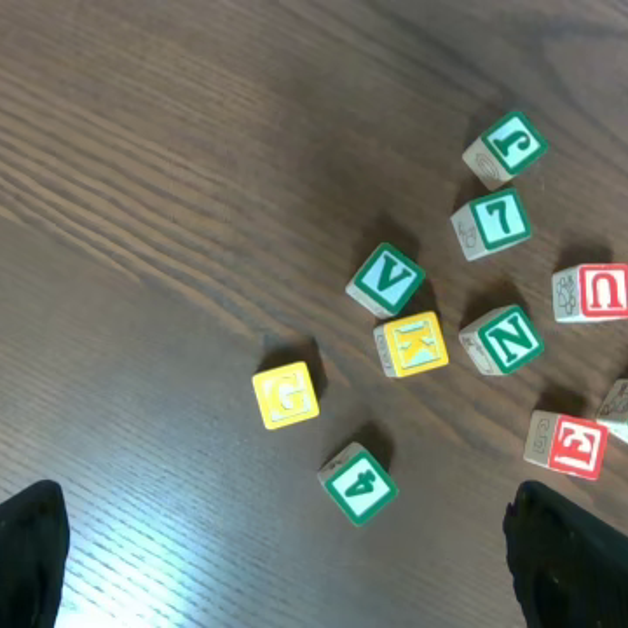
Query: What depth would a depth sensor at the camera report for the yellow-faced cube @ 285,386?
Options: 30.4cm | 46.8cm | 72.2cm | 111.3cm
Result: 30.4cm
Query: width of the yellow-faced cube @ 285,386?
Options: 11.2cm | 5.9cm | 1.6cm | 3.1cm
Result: 3.1cm
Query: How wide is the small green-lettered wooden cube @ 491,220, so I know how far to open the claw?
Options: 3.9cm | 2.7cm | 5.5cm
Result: 3.9cm
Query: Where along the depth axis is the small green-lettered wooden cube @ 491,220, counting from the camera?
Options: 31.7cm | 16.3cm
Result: 31.7cm
